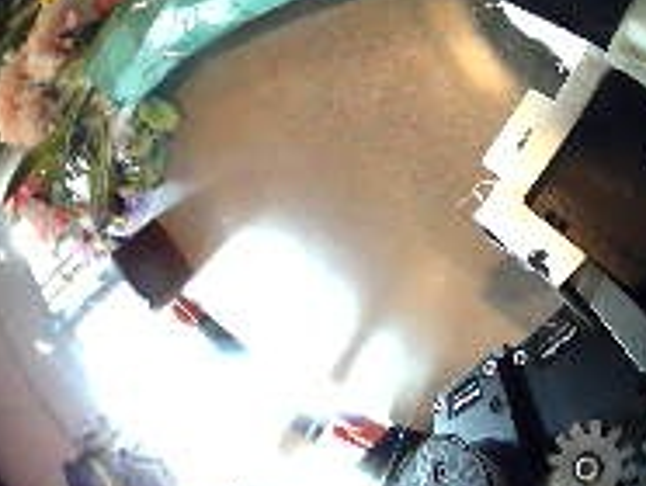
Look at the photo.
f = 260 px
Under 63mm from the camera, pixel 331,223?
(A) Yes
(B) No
B
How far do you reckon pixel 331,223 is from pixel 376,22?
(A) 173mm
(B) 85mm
B
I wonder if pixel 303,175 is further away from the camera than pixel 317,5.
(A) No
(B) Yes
B
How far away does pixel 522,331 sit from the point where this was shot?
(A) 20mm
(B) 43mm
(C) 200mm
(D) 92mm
D
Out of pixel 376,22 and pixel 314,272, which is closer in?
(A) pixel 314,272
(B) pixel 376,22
B
